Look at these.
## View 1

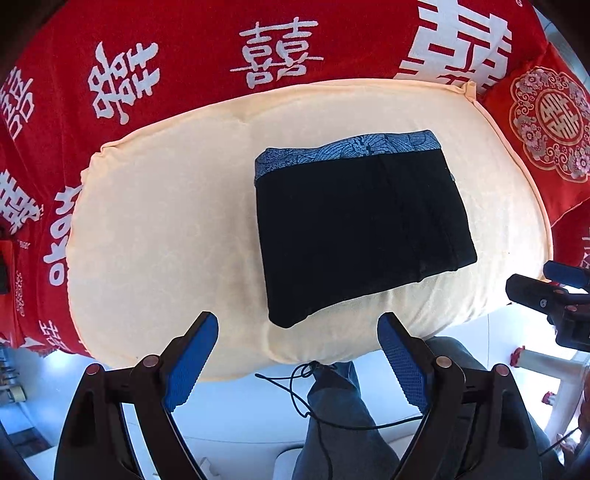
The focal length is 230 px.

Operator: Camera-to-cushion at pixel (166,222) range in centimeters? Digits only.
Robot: 34.9
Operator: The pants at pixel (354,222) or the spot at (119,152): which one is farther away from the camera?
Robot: spot at (119,152)
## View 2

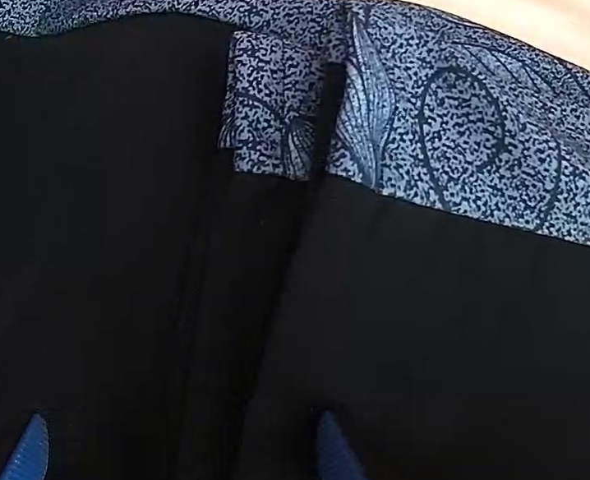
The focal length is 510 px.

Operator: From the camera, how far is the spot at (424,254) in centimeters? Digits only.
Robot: 12.8
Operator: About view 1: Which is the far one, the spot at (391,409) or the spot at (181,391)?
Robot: spot at (391,409)
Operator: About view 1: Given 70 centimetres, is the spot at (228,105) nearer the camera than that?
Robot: Yes.
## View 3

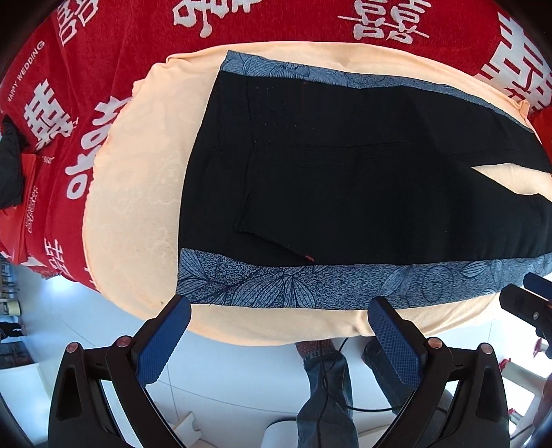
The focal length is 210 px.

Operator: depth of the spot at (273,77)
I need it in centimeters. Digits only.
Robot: 26.9
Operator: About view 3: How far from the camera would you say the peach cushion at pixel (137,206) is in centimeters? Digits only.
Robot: 26.8
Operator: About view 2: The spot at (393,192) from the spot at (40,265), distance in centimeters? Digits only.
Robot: 9.7
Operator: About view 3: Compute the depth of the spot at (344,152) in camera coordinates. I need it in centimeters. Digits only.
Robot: 24.2
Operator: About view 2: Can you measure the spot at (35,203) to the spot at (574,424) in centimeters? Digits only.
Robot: 16.7
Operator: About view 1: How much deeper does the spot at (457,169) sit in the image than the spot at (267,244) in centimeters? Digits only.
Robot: 6.7
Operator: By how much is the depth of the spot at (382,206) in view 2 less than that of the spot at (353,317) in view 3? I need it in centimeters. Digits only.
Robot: 10.8
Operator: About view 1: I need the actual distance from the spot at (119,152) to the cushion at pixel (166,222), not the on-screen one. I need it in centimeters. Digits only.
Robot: 28.5
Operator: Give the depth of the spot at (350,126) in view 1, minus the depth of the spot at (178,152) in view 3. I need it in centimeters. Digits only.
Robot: 9.6
